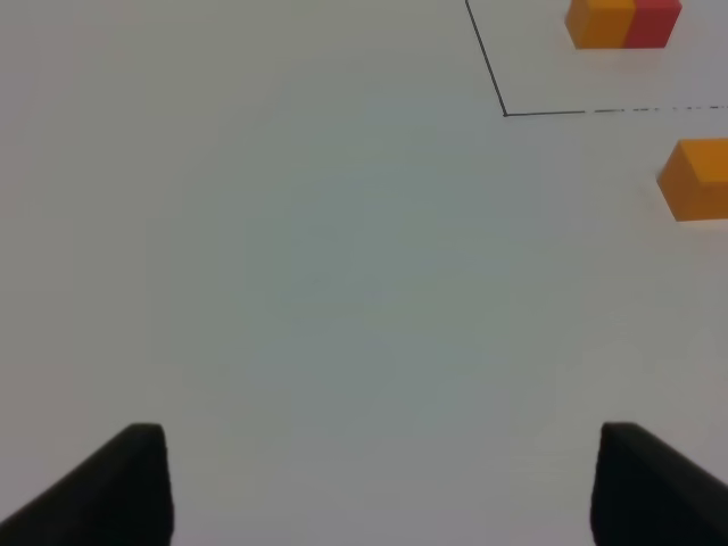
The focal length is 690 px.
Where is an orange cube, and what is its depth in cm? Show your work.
Location: (696, 179)
Endpoints: (692, 139), (692, 220)
Apparent size = 220 - 139 = 81 px
True size ~ 5.2 cm
Depth = focal length * true size / apparent size = 690 * 5.2 / 81 = 44.3 cm
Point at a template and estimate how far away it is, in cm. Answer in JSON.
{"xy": [546, 68], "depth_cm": 55.4}
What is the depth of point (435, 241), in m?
0.441
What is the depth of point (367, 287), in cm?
41.9
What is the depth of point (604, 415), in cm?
37.0
